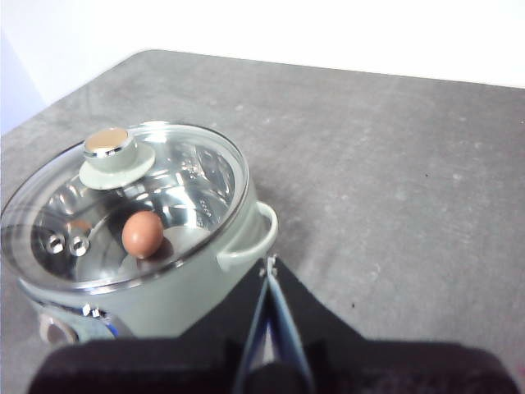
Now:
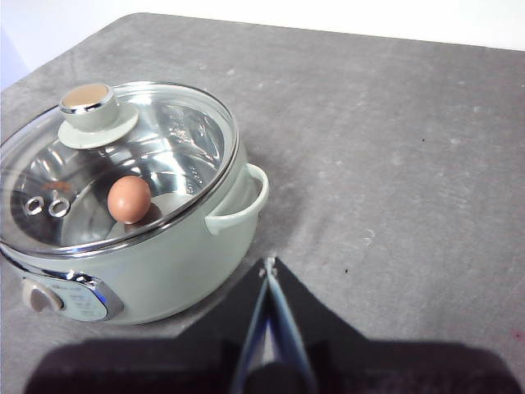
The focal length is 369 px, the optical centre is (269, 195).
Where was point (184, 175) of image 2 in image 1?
[194, 209]
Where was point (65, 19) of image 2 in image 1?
[81, 54]
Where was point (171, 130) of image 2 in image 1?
[183, 165]
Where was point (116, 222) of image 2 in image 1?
[127, 254]
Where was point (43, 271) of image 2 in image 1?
[59, 306]
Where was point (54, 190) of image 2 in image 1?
[69, 223]
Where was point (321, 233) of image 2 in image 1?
[328, 267]
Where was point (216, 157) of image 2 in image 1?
[227, 192]
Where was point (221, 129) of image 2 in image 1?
[232, 168]
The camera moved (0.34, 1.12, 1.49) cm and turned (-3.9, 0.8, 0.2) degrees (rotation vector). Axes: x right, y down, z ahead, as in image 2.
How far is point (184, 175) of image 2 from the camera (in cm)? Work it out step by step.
Same point in image 1: (194, 209)
Lens distortion: small
Corrected for the turn = (194, 209) rotated by (3.9, -0.8, -0.2) degrees = (189, 184)
Disparity in y = 184 - 175 = 9 px, too small to triangulate
Depth by eye ~ 45.3 cm
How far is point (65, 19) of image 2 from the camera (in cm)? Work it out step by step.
Same point in image 1: (81, 54)
Lens distortion: small
Corrected for the turn = (81, 54) rotated by (3.9, -0.8, -0.2) degrees = (68, 24)
Disparity in y = 24 - 19 = 5 px, too small to triangulate
Depth by eye ~ 111.2 cm
